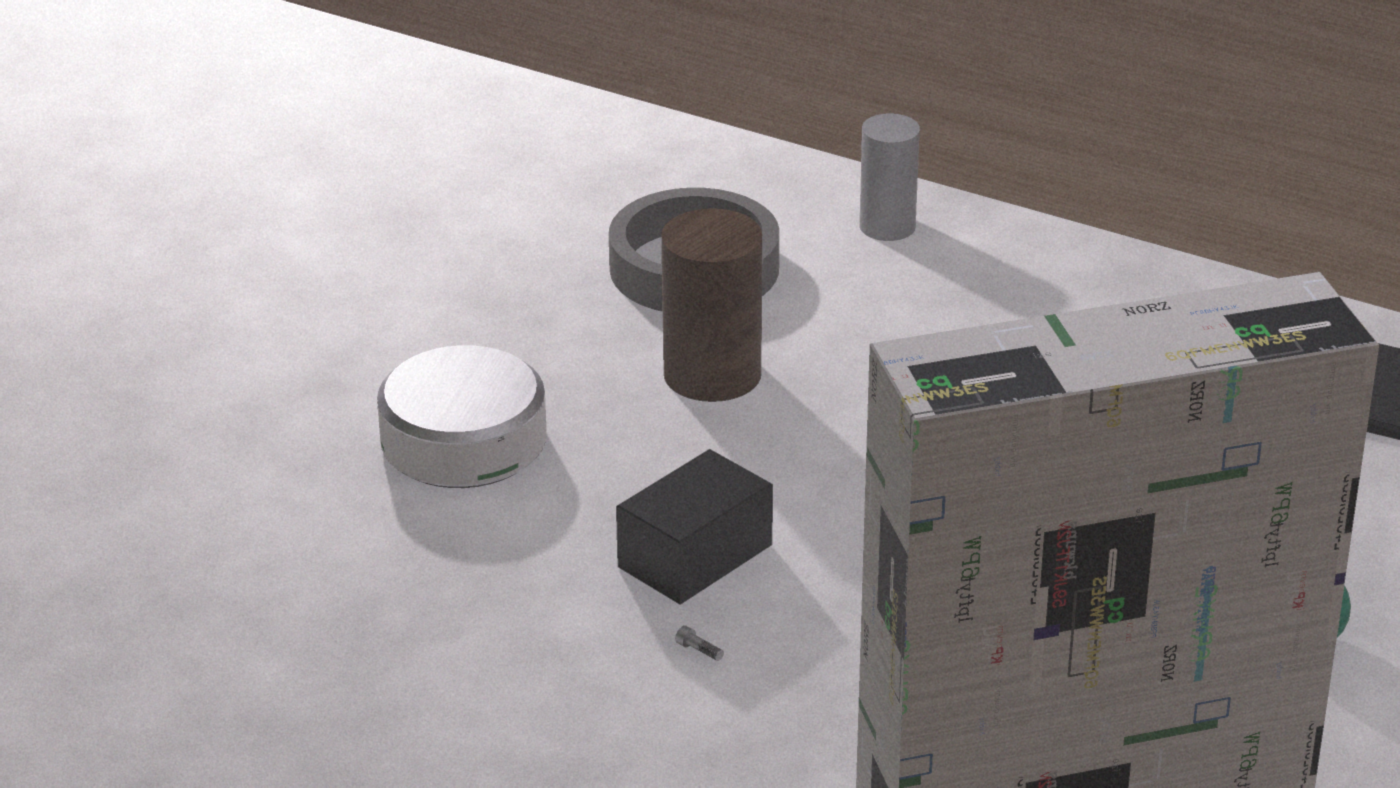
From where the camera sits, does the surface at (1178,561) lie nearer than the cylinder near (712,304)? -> Yes
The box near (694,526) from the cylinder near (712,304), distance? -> Going straight from the box near (694,526) to the cylinder near (712,304) covers 16 centimetres.
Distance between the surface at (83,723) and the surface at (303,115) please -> Taking depth into account, the surface at (83,723) and the surface at (303,115) are 56 centimetres apart.
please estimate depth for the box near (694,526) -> The box near (694,526) appears at a camera distance of 146 centimetres.
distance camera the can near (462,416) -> The can near (462,416) sits 154 centimetres from the camera.
